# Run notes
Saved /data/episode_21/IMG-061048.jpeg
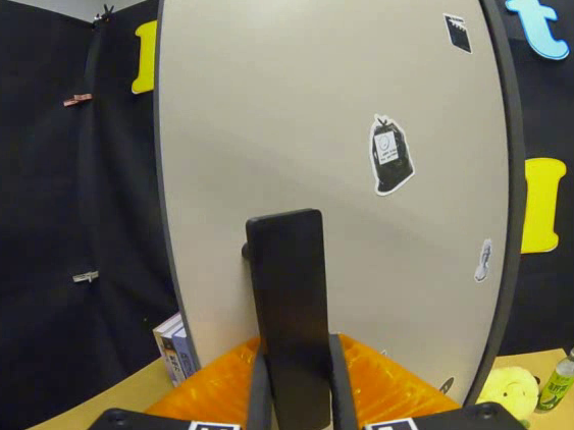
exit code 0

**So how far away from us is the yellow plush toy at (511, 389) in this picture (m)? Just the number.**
0.457

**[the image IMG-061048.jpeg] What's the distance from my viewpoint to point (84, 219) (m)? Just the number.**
0.960

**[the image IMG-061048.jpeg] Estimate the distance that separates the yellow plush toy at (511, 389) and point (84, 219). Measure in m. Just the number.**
1.268

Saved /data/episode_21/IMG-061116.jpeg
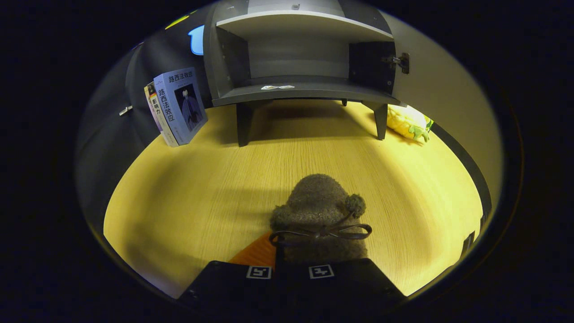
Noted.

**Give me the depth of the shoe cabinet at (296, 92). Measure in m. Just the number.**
0.215

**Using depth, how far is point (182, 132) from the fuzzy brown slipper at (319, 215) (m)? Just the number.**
0.411

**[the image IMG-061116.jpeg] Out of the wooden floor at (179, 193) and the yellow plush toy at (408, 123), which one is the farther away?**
yellow plush toy

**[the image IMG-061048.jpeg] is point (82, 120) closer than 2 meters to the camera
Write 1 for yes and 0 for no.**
1

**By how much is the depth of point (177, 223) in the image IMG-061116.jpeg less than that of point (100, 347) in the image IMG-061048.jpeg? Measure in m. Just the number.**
0.789

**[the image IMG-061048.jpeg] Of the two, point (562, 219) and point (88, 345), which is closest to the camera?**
point (562, 219)

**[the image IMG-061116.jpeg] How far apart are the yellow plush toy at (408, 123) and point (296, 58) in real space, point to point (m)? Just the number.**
0.420

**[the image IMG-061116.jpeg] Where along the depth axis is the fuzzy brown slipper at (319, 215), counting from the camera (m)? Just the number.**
0.128

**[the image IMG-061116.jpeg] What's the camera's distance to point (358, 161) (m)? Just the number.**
0.267

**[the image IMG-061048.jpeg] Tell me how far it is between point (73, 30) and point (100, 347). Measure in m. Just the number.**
1.280

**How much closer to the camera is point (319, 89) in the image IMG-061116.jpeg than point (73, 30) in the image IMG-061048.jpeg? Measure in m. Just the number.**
0.612

